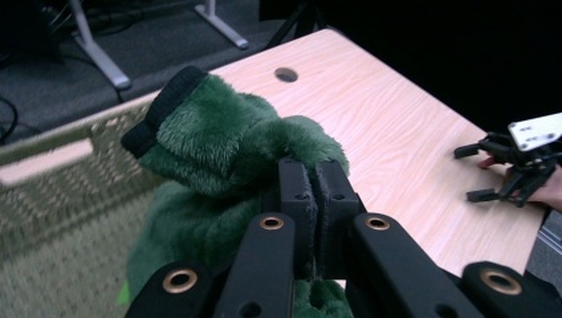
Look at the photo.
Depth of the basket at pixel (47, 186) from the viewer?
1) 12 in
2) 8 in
1

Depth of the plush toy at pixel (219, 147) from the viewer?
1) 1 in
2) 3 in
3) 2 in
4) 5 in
4

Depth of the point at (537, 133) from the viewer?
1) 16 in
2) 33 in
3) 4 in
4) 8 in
1

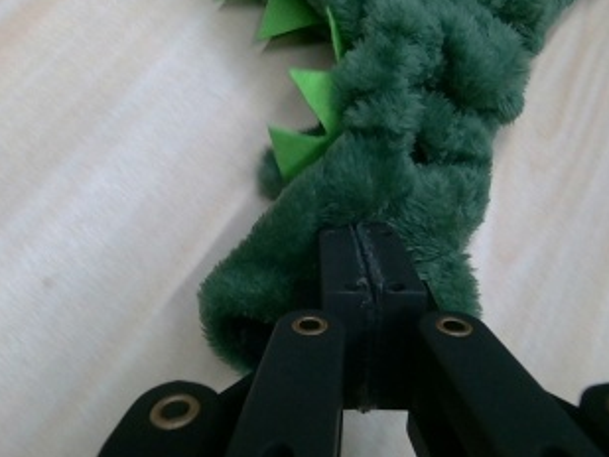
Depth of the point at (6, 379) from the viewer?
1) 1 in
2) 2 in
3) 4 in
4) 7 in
3

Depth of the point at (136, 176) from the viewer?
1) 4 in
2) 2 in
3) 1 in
1

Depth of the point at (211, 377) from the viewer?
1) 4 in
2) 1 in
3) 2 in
1

